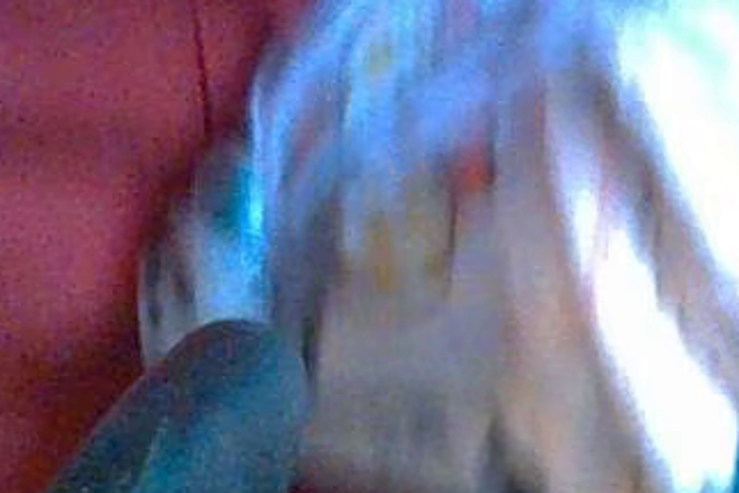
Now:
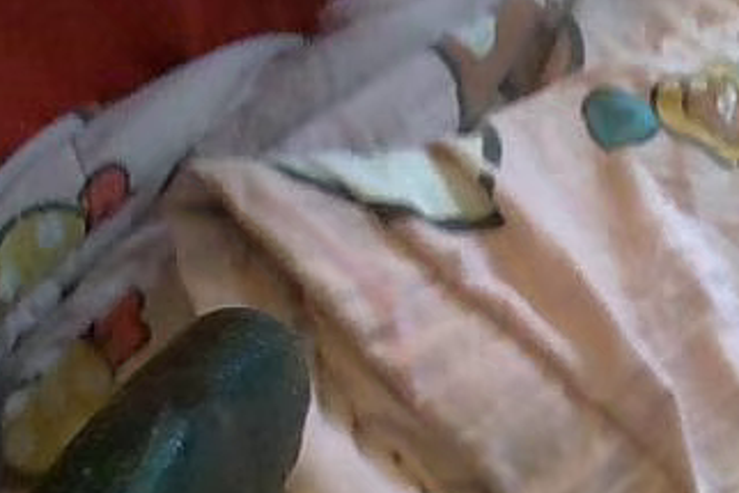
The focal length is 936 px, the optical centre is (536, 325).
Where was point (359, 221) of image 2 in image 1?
out of view
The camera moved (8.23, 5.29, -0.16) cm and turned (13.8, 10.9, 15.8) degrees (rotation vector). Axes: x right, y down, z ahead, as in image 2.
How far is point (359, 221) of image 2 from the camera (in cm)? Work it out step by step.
Match in image 1: out of view, so can't triangulate
Depth ~ 38.6 cm
